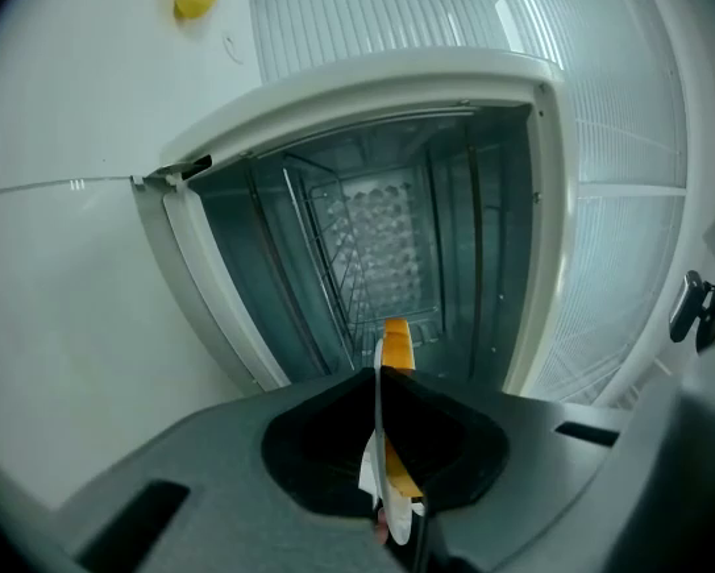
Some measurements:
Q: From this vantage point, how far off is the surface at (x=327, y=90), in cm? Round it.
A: 7 cm
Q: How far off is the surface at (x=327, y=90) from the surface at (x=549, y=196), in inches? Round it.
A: 5 in
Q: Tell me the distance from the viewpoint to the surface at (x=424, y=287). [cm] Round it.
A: 40 cm
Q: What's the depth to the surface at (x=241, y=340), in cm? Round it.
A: 14 cm
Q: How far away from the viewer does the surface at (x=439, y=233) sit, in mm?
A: 310 mm
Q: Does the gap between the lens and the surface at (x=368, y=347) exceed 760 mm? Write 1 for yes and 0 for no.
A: 0
